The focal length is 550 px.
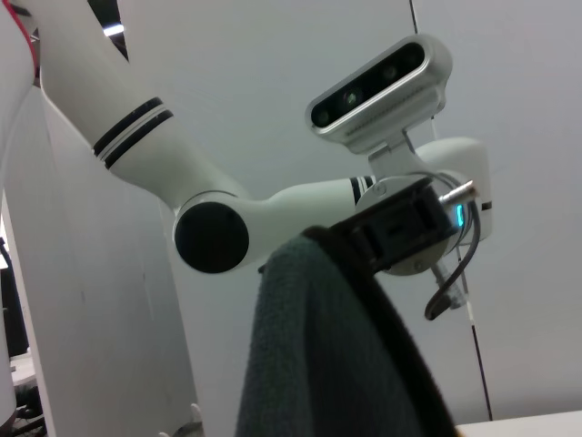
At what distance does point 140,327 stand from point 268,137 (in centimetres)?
100.3

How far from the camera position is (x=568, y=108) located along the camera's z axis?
2.177 feet

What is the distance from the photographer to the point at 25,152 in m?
1.451

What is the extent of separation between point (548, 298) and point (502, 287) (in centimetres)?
5.4

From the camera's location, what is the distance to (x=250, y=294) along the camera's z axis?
0.711m

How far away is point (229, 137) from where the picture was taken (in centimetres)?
74.2

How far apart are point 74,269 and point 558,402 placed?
122.8 centimetres

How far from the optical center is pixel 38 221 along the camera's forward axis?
144.8cm

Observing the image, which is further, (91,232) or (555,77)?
(91,232)

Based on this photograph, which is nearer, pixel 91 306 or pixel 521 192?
pixel 521 192

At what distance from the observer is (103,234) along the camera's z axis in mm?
1521

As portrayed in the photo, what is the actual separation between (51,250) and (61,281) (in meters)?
0.086

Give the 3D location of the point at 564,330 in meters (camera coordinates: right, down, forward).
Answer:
(0.321, 0.134, 0.669)

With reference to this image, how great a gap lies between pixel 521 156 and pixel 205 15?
44.6cm

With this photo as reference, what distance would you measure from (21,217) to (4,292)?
1.442ft

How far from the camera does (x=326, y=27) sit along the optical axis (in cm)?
71.7

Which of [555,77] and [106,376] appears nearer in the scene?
[555,77]

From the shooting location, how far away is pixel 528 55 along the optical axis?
26.44 inches

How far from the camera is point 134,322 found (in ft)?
5.076

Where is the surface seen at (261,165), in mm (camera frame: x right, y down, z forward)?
(-48, -73, 735)

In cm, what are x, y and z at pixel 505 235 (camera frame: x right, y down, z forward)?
(25.5, 1.9, 68.0)
